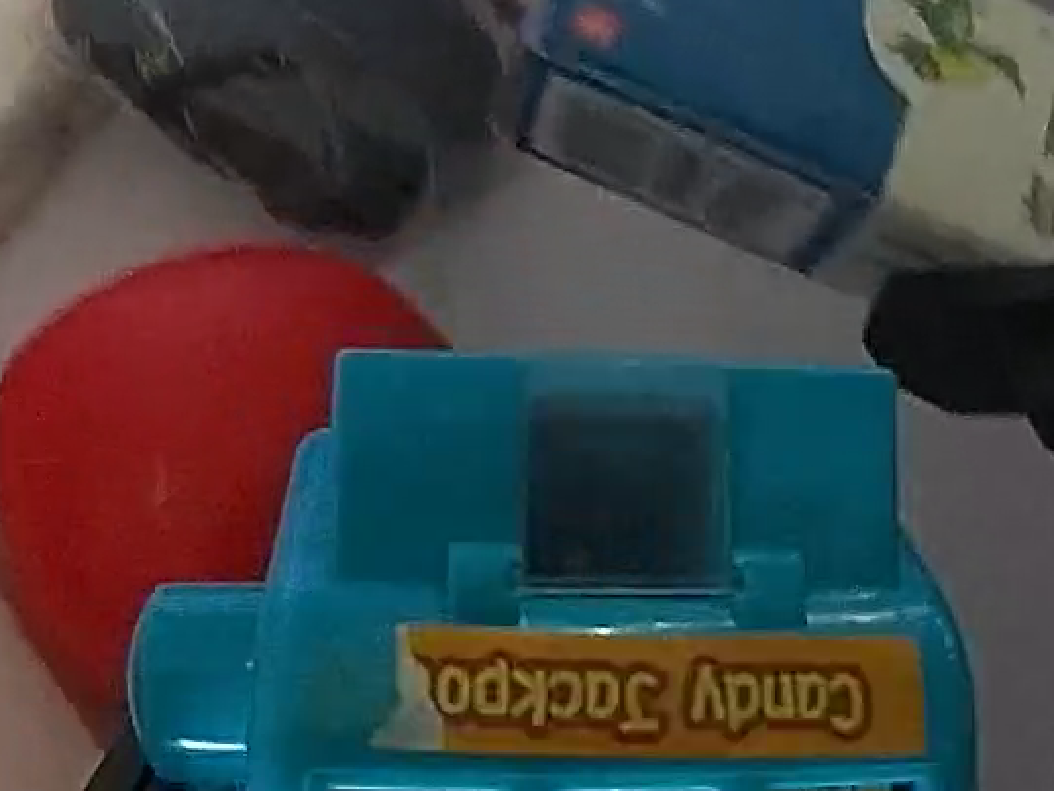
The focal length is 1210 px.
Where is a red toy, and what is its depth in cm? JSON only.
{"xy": [150, 424], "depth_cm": 14.7}
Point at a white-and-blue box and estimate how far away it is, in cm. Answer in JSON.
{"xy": [748, 61], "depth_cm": 11.2}
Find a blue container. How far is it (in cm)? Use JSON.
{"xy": [585, 717], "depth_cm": 7.5}
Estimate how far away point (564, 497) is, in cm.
8.3
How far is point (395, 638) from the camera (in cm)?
7.7
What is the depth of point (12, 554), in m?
0.15
